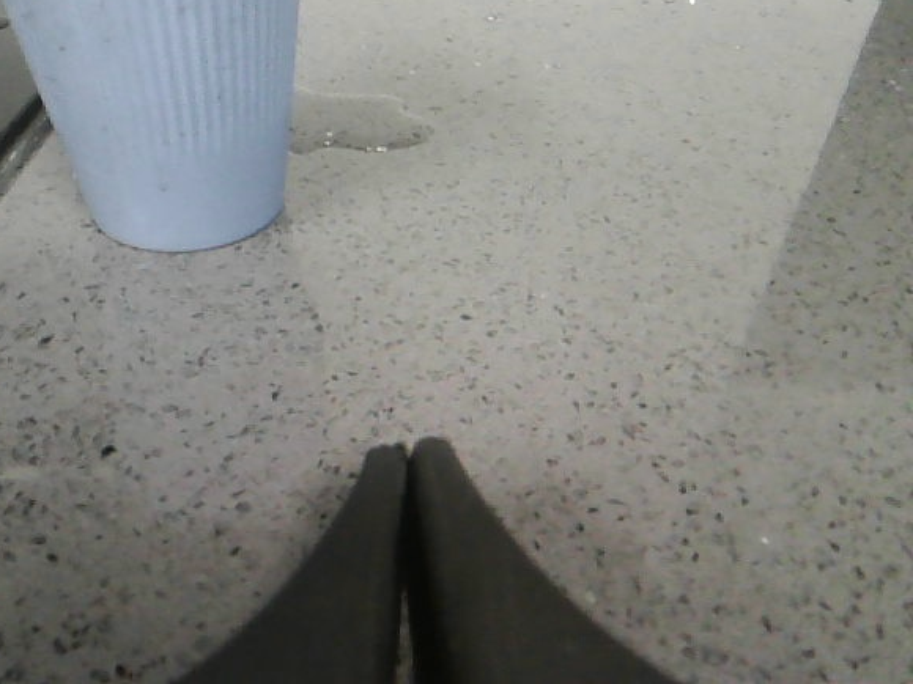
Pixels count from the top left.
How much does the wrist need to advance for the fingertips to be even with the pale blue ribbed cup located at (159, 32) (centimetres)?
around 8.0cm

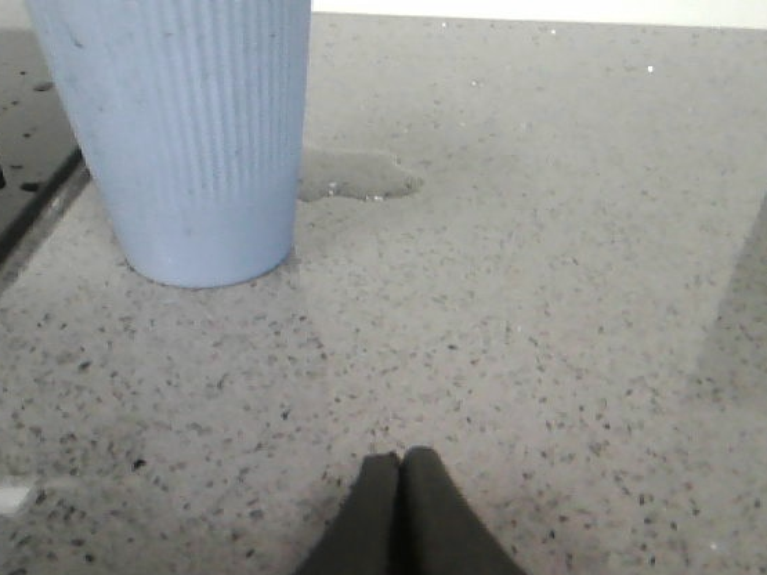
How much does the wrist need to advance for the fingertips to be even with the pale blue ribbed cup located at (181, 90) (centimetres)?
around 7.9cm

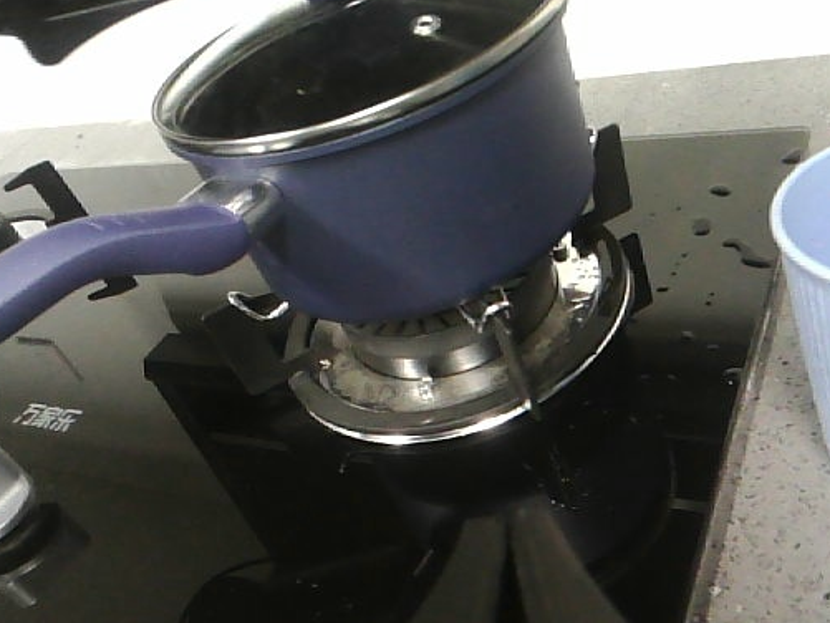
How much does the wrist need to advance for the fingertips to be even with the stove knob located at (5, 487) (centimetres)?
around 23.5cm

